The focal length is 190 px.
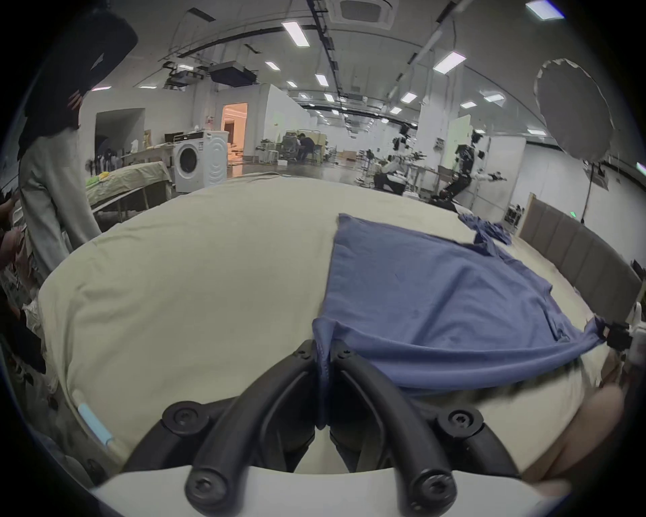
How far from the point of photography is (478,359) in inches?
5.22

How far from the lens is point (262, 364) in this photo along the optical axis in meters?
0.139

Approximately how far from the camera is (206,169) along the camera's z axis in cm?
200.6

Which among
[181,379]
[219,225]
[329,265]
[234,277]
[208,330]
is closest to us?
[181,379]

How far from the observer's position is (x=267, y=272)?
0.816ft

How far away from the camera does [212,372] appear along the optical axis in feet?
0.399

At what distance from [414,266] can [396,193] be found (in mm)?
4077

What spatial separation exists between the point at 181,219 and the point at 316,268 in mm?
350

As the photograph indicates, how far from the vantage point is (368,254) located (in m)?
0.319

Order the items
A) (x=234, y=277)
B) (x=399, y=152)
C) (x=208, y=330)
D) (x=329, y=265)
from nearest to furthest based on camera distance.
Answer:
(x=208, y=330) < (x=234, y=277) < (x=329, y=265) < (x=399, y=152)

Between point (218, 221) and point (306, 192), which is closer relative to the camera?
point (218, 221)

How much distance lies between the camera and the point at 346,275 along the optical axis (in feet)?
0.860

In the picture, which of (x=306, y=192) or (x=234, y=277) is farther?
(x=306, y=192)

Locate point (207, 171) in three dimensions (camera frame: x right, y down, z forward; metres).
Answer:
(-1.509, -1.151, 2.043)

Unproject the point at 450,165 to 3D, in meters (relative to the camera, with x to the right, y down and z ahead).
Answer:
(2.686, -1.972, 3.133)

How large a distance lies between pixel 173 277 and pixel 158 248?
0.106 metres

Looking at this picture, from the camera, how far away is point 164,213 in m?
0.388

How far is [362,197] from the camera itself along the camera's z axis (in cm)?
75.0

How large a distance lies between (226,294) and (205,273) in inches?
2.19

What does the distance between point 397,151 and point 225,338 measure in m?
4.343

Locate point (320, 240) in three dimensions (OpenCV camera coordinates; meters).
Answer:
(-0.005, -0.035, 0.353)

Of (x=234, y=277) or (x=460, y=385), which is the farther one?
(x=234, y=277)

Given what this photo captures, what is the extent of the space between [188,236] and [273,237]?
0.166m
